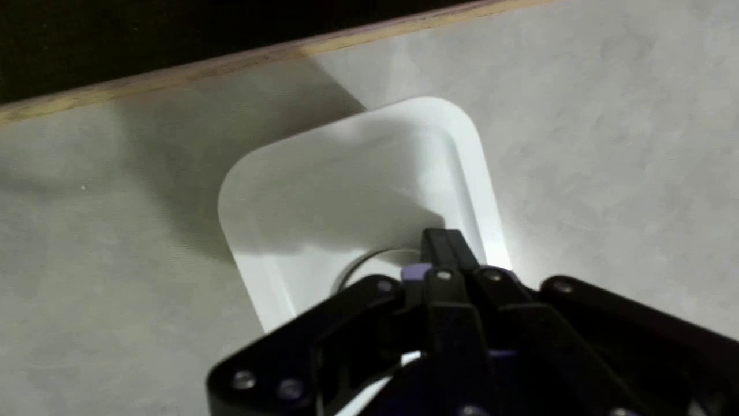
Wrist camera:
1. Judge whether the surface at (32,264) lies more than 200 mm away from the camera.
Yes.
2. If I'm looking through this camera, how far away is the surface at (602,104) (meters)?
0.348 m.
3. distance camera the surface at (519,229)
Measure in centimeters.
36.4 cm.
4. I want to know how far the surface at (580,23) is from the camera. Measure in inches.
12.9 in.
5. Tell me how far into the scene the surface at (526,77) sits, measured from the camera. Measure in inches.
13.1 in.
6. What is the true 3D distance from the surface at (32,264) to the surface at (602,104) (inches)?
18.0 in.
